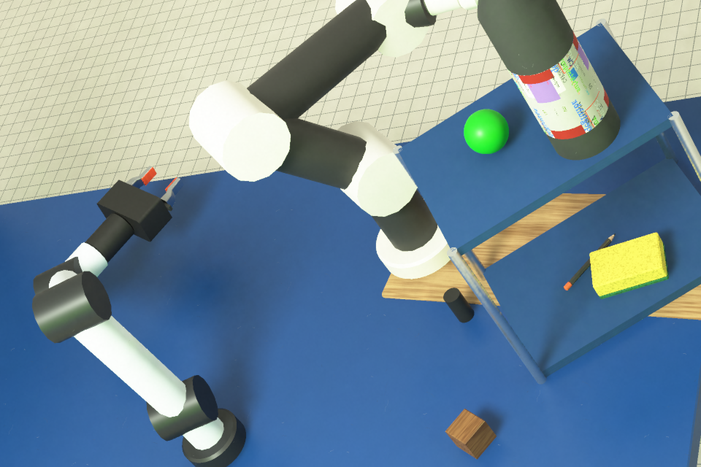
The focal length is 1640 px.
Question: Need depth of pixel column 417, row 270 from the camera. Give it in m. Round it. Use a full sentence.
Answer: The distance from the camera to pixel column 417, row 270 is 2.4 metres.

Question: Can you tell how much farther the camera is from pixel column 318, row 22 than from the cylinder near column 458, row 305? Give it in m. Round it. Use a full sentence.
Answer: Relative to the camera, pixel column 318, row 22 is deeper than the cylinder near column 458, row 305 by 1.9 metres.

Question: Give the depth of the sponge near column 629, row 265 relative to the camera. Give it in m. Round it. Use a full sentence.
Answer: The photo places the sponge near column 629, row 265 at a depth of 2.2 metres.

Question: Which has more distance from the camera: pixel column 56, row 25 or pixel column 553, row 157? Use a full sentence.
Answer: In this photo, of pixel column 553, row 157 and pixel column 56, row 25, the more distant one is pixel column 56, row 25.

